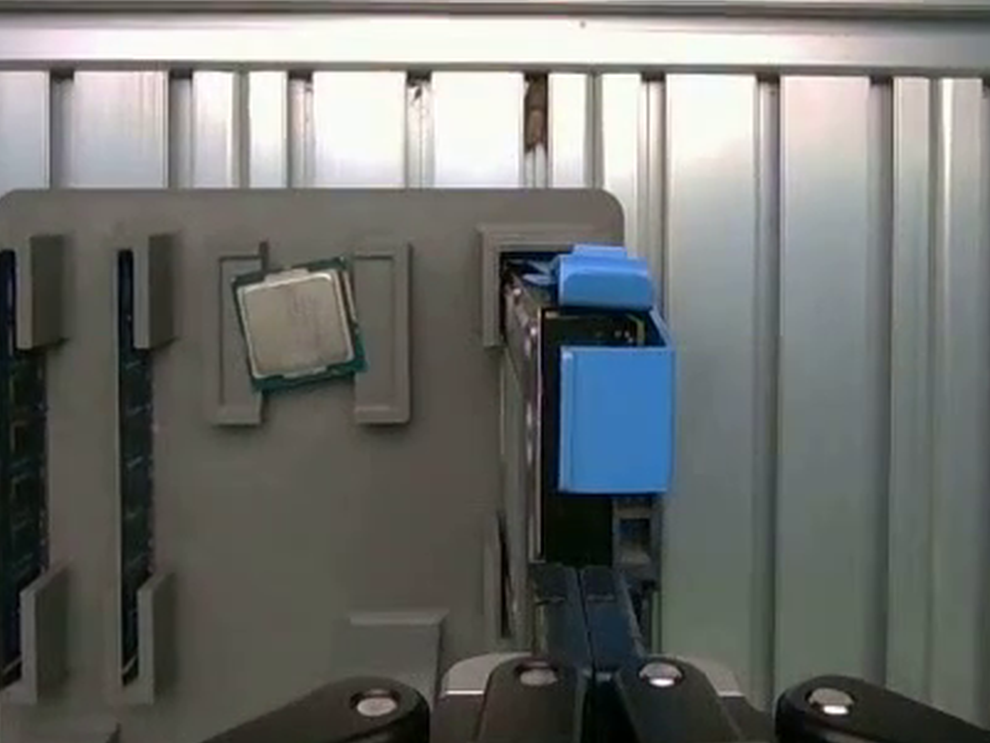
Q1. Can the hand, opened 2 centimetres, get around the processor chip? Write 1 for yes and 0 for no.
A1. 0

Q2. What's the z-distance of the processor chip from the camera?
A2. 31.0 centimetres

